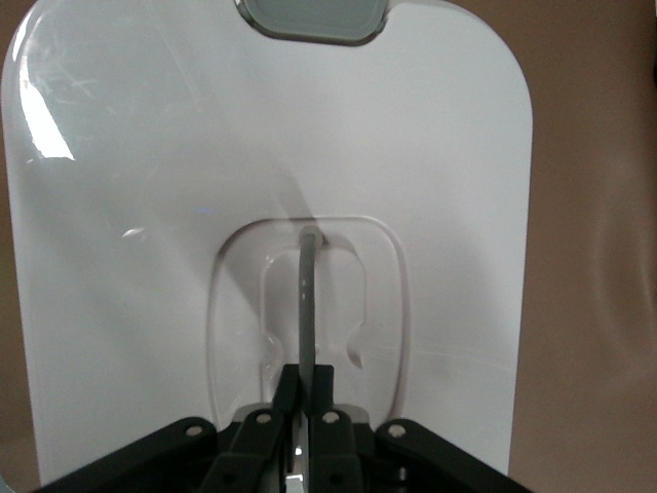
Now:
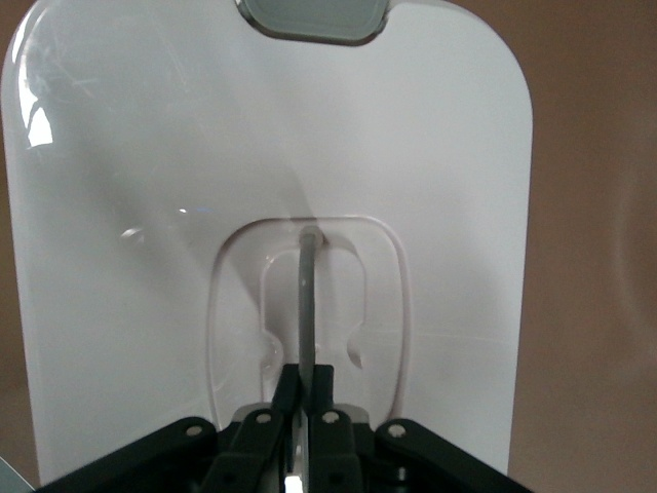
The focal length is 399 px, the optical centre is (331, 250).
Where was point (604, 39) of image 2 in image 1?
[573, 95]
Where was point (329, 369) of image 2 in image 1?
on the gripper
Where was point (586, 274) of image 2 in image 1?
[569, 301]
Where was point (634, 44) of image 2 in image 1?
[600, 99]
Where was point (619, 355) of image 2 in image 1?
[603, 373]
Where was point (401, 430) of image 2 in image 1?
on the gripper
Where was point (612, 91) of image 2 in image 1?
[583, 140]
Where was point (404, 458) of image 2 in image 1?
on the gripper
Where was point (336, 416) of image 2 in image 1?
on the gripper
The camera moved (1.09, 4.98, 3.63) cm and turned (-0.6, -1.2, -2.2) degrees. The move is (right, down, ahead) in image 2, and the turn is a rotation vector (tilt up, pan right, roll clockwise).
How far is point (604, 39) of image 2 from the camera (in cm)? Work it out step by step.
Same point in image 1: (573, 95)
Lens distortion: small
With the camera's turn undone = (573, 95) rotated by (0.6, 1.2, 2.2) degrees = (592, 98)
Shift in y = 98 - 39 = 59 px
Pixels from centre = 98 - 250 = -152 px
Depth = (focal length * move down - pixels from centre * move ahead) / shift = (399 * 4.98 - (-152) * 3.63) / 59 = (1987.02 - (-551.76)) / 59 = 2538.78 / 59 = 43.0 cm
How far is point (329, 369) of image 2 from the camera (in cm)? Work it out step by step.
Same point in image 1: it moves with the camera, so can't triangulate
Depth: about 15.4 cm
